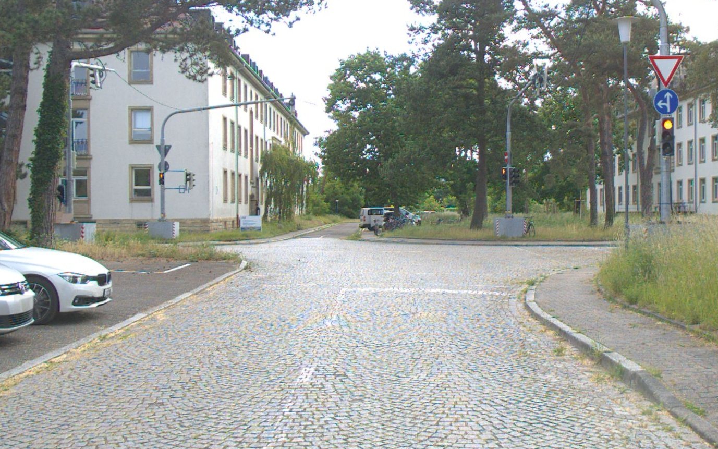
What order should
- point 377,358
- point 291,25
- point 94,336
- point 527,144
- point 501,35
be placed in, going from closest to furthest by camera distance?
point 377,358
point 94,336
point 291,25
point 527,144
point 501,35

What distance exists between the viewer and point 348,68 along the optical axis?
63.0m

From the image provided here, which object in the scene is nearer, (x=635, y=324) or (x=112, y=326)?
(x=635, y=324)

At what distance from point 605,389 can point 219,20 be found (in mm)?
18885

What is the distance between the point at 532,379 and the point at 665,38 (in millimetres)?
34789

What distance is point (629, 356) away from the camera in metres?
8.24

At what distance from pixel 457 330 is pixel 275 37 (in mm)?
15218

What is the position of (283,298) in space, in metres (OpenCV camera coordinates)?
(-1.34, 1.26, 15.16)

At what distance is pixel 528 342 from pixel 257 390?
392 centimetres

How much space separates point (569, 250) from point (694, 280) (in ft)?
70.7

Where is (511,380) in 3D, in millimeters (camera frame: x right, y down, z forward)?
(1388, 1357, 7639)

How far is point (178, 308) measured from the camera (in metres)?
14.5

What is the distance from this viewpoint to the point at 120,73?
5324cm

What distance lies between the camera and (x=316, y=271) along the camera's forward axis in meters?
21.5

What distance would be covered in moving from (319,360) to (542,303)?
5692mm

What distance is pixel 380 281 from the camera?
18.1 m

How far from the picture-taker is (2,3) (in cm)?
2030

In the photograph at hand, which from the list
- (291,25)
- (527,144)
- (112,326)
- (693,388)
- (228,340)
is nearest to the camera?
(693,388)

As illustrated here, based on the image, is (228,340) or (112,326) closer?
(228,340)

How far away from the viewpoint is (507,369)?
27.1 feet

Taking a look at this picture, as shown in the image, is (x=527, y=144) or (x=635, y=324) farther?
(x=527, y=144)

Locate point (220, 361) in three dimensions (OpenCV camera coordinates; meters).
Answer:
(-1.42, 1.34, 8.79)

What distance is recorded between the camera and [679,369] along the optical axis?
7.57 meters
